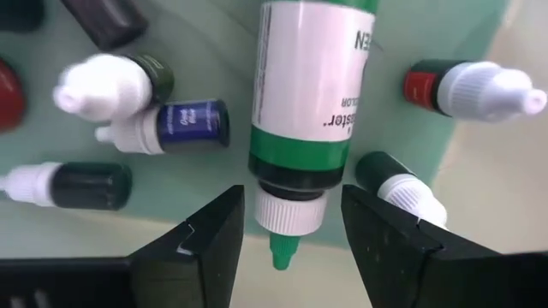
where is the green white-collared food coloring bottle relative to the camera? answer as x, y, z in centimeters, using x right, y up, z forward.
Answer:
(1.1, 3.1, 7.4)
